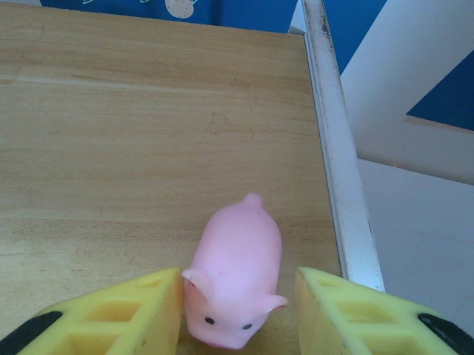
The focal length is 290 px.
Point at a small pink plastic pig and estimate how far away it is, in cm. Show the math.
Position in the image: (235, 267)
Opposite edges: (183, 277), (279, 268)
Span in pixels = √((279 - 183)² + (277 - 268)²) = 96 px
Actual span ≈ 3.1 cm
Depth = focal length × actual span / span in pixels = 290 × 3.1 / 96 = 9.4 cm
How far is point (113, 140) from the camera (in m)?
0.130
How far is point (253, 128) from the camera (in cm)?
14.3
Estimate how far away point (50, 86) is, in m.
0.139
